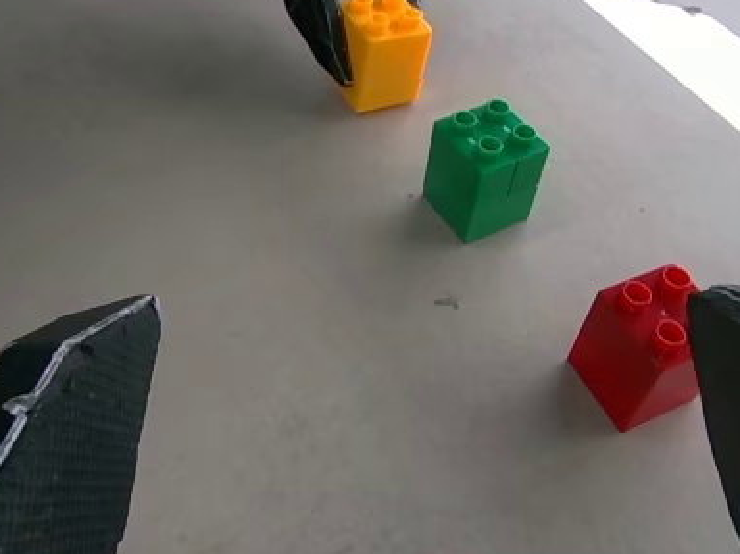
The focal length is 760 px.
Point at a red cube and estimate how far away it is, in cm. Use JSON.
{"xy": [639, 345], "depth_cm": 21.8}
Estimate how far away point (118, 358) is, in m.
0.087
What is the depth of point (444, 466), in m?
0.223
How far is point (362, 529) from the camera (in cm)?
20.8
